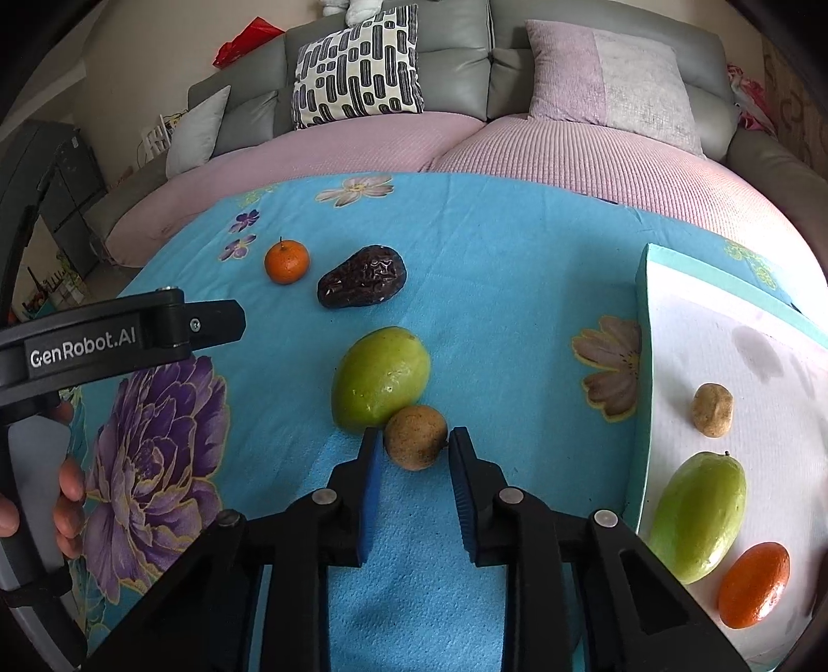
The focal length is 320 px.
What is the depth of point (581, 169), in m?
0.30
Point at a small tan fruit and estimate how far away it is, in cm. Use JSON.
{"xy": [415, 437], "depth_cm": 11.4}
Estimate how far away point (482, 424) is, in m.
0.13
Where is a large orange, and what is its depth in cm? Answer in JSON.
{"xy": [285, 260], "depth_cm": 21.1}
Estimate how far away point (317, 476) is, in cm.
12.7
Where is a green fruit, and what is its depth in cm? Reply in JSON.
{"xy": [383, 374], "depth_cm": 12.5}
